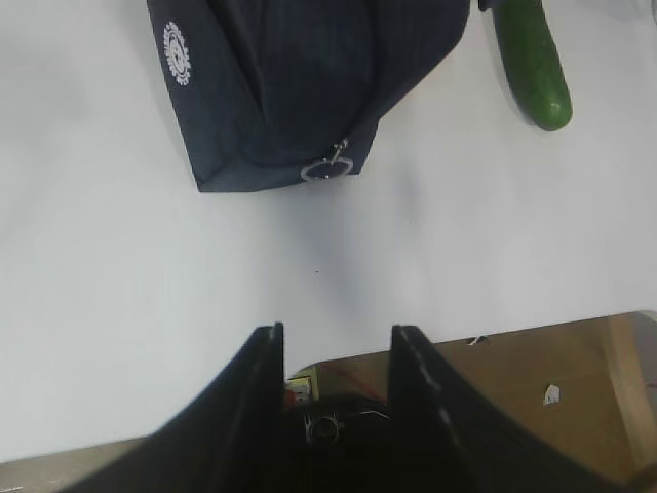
The cucumber: how far in front of the fingers, along the direction the hand points?
A: 8 inches
B: 14 inches
B
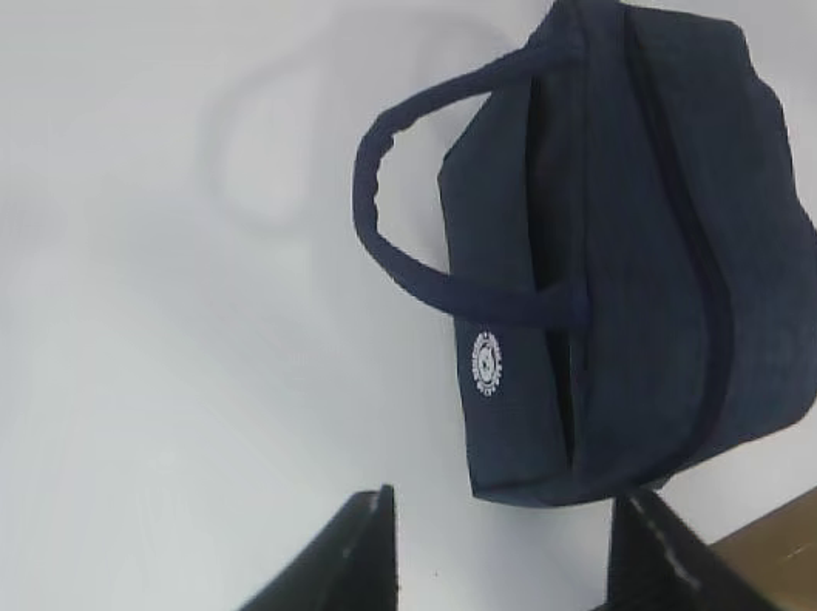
The round white logo: how far in front of the fingers, along the direction the hand points?
A: 18 inches
B: 32 inches
C: 10 inches
C
